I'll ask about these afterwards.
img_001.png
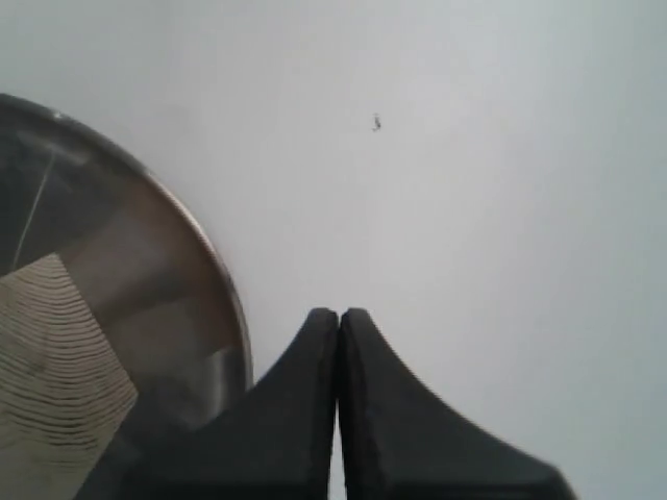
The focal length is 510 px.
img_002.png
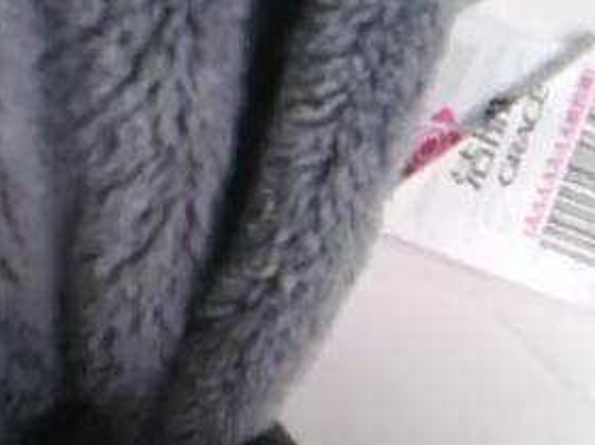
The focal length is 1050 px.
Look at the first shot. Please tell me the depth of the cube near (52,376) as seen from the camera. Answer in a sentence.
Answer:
The depth of the cube near (52,376) is 247 mm.
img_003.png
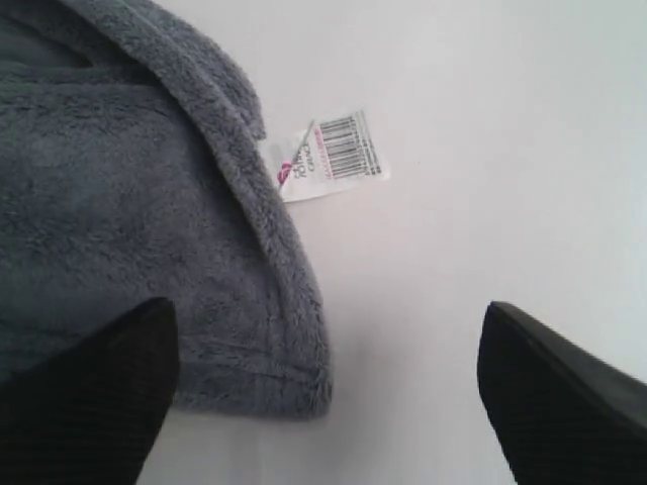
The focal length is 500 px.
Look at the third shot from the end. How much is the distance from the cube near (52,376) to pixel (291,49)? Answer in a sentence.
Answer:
The vector from the cube near (52,376) to pixel (291,49) has a length of 190 mm.
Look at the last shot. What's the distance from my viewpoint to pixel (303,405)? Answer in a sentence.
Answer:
The z-distance from the camera to pixel (303,405) is 174 mm.
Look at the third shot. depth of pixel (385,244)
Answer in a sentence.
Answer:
The camera sees pixel (385,244) at a depth of 178 mm.
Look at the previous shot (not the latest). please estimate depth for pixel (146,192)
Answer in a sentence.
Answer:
The picture puts pixel (146,192) at a depth of 108 mm.
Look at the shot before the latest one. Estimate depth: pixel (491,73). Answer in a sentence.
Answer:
Relative to the camera, pixel (491,73) sits at a depth of 126 mm.
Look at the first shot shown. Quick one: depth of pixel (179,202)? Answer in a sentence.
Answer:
Pixel (179,202) sits 223 mm from the camera.
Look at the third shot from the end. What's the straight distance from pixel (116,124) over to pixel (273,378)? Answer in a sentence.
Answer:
Going straight from pixel (116,124) to pixel (273,378) covers 182 mm.
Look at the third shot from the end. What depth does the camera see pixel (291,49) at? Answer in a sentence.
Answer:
In camera coordinates, pixel (291,49) has a depth of 229 mm.
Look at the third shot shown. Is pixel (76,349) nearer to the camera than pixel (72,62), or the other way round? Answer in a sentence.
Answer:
When pixel (72,62) and pixel (76,349) are compared by distance to the camera, the closer is pixel (76,349).
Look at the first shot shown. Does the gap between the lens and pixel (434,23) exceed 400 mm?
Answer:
no
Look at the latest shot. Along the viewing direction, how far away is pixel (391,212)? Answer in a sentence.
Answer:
The depth of pixel (391,212) is 179 mm.
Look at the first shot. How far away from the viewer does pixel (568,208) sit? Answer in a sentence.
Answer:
The distance between the lens and pixel (568,208) is 253 mm.
